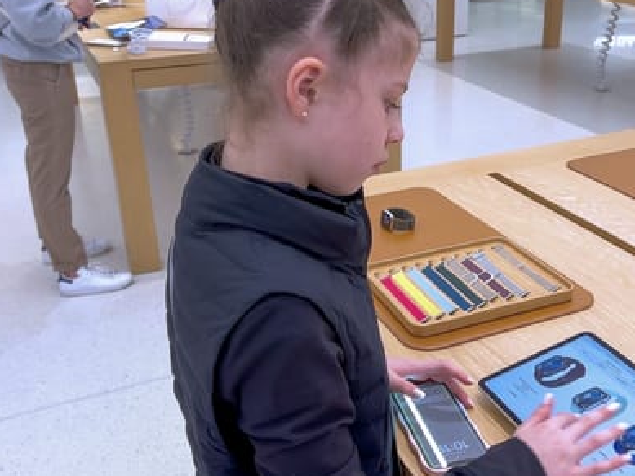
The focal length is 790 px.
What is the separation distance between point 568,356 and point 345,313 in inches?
15.0

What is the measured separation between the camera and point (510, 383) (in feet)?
2.91

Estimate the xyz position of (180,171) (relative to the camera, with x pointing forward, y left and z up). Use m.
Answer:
(3.52, 0.60, 0.29)

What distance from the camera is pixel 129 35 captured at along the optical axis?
254 centimetres

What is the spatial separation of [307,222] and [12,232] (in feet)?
8.25

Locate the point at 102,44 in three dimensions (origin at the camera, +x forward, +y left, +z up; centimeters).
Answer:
(253, 67, 60)

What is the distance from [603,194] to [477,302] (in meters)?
0.49

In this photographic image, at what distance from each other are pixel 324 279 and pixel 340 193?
113mm

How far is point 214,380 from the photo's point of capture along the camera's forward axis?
0.66m

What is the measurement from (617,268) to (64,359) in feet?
5.12

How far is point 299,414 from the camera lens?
64 cm

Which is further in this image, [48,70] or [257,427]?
[48,70]

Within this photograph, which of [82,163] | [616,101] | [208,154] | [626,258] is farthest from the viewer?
[616,101]

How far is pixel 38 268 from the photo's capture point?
2.70 metres

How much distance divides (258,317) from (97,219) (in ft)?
8.48

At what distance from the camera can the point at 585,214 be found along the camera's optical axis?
1330 millimetres

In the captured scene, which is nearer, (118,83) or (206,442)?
(206,442)

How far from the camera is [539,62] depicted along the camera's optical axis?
530 centimetres

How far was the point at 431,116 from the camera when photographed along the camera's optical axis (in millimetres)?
4160

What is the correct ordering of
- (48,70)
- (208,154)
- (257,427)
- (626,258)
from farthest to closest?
(48,70)
(626,258)
(208,154)
(257,427)

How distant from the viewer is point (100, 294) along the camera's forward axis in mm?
2515

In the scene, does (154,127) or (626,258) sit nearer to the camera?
(626,258)

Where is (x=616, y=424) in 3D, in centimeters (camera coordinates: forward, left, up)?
(79, -31, -19)
